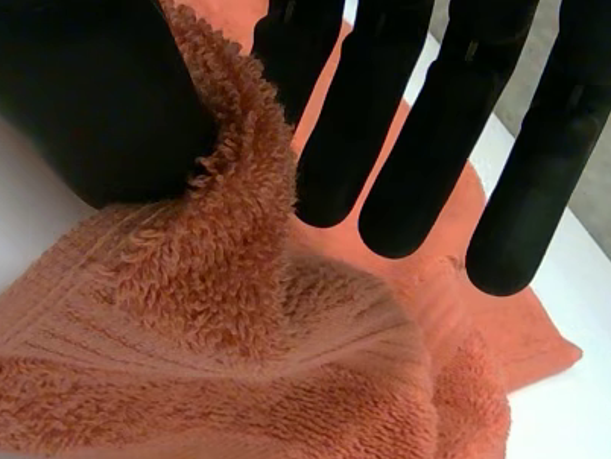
- measured depth of the spot at (465, 114): 13.5 centimeters.
- farther target (the spot at (516, 356), the spot at (564, 266)): The spot at (564, 266).
- camera range to the spot at (514, 377): 30.2 centimeters.
- the spot at (552, 253) distance from viewpoint: 48.9 centimeters.
- farther from lens, the spot at (549, 453) or the spot at (526, 88): The spot at (526, 88).
- the spot at (552, 253) distance from the spot at (549, 453): 24.2 centimeters.
